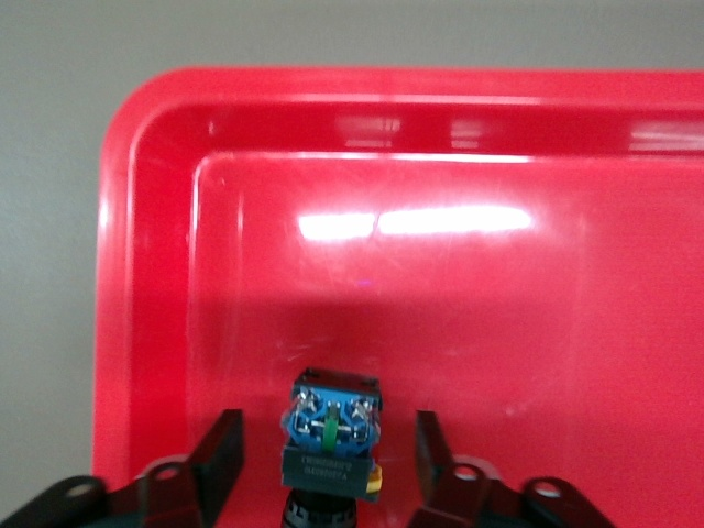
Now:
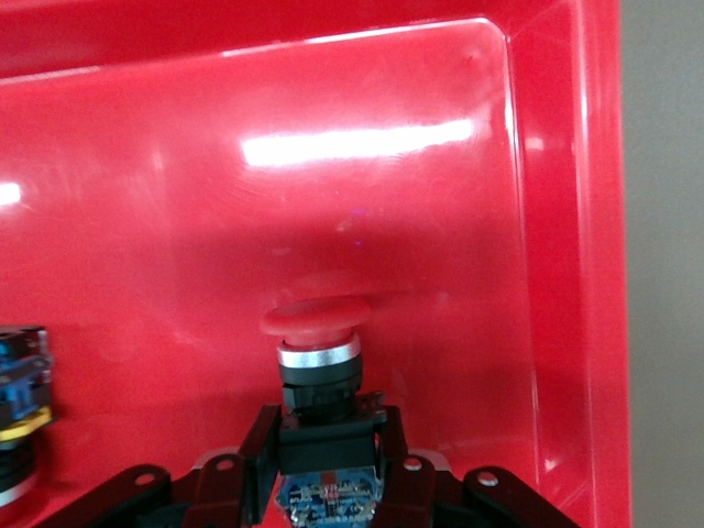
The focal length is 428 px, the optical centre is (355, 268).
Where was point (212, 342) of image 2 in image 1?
[542, 420]
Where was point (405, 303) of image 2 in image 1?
out of view
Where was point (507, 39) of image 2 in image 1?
out of view
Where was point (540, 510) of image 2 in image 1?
on the gripper
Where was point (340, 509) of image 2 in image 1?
out of view
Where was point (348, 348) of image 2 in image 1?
out of view
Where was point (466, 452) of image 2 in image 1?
out of view
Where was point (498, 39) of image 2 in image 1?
out of view
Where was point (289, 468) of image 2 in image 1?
moved
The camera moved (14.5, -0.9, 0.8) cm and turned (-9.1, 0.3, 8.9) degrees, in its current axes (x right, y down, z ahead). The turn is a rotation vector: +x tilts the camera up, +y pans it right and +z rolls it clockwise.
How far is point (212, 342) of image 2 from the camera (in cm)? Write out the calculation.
In image 1: (542, 420)
Lens distortion: small
Without the rotation = (542, 420) rotated by (9.1, -0.3, -8.9) degrees = (548, 318)
Parallax in x = 548 - 212 = 336 px
Pixels from centre = 548 - 355 = 193 px
Depth = (focal length * move right - pixels from centre * move ahead) / parallax = (428 * 14.5 - 193 * 0.8) / 336 = (6206 - 154.4) / 336 = 6051.6 / 336 = 18.0 cm
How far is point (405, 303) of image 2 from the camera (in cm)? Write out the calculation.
In image 1: out of view, so can't triangulate
Estimated depth: about 17.4 cm
